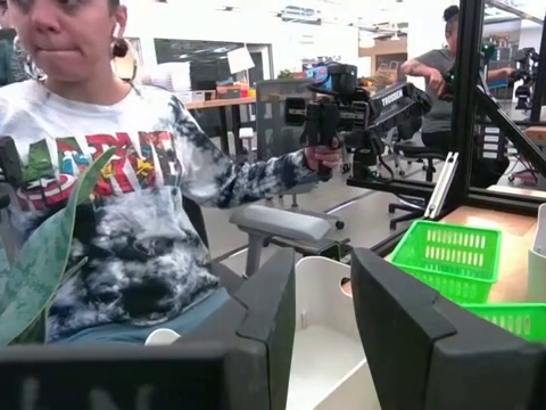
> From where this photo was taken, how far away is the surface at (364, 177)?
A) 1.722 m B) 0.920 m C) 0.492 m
B
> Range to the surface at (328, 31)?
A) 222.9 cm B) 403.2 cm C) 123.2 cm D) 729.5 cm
B
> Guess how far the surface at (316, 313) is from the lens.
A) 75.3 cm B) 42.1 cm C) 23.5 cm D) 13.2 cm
B
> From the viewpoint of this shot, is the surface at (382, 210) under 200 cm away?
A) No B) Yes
A
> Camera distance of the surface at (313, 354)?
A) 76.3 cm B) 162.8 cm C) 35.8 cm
C
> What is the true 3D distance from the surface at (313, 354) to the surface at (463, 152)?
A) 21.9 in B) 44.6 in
A
